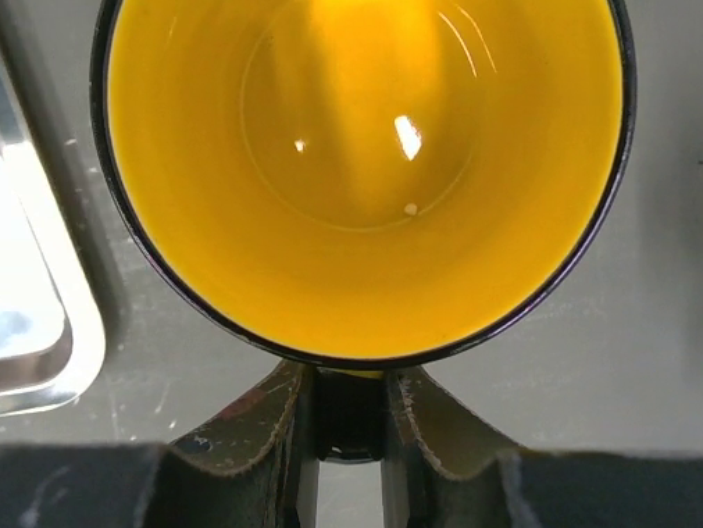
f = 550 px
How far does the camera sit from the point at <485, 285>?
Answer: Approximately 10 cm.
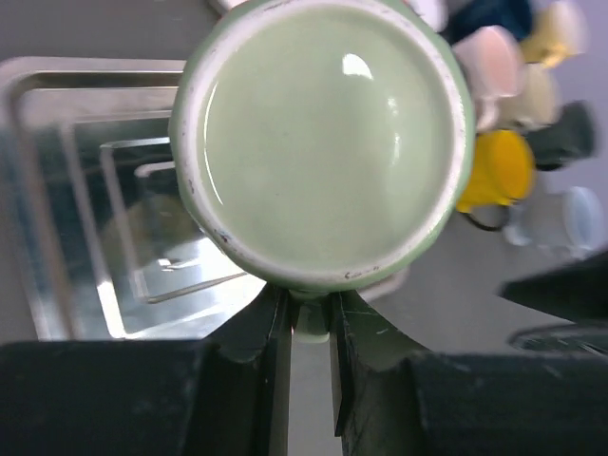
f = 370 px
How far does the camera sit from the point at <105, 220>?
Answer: Approximately 29 cm.
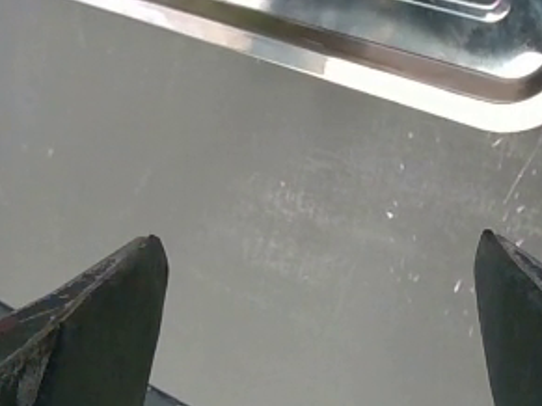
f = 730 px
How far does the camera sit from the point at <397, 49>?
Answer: Approximately 30 cm.
